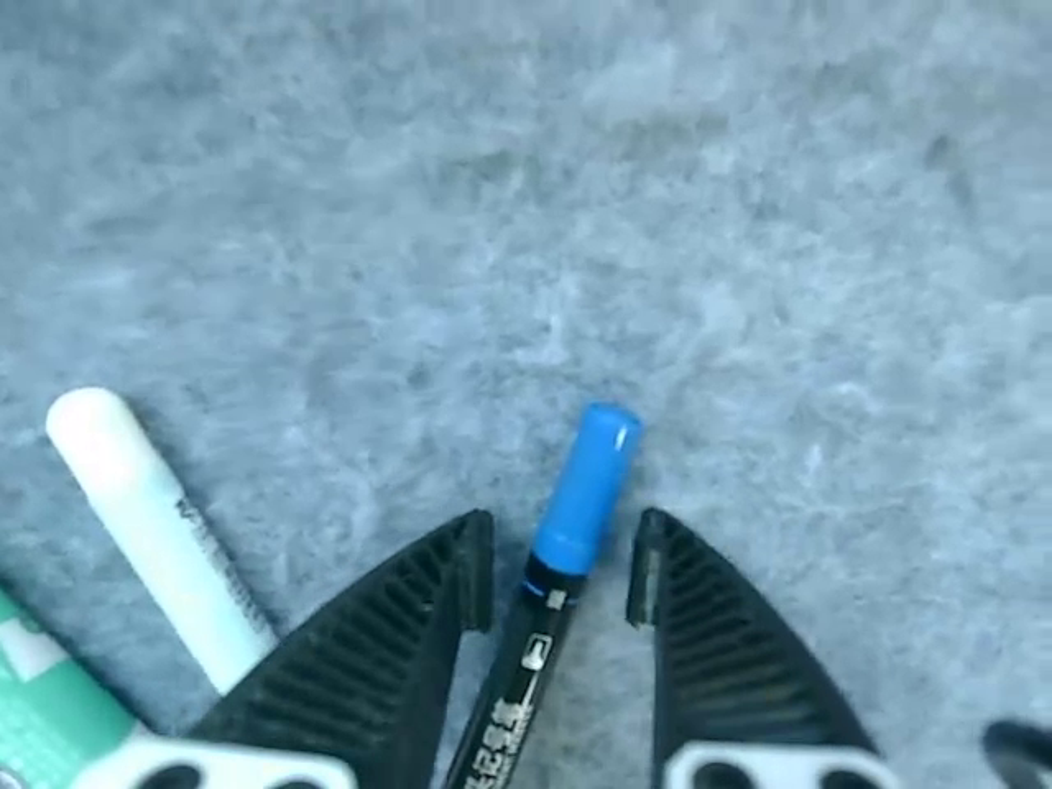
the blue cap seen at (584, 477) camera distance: 11 centimeters
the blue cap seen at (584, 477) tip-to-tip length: 3 centimeters
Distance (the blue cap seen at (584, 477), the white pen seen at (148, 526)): 7 centimeters
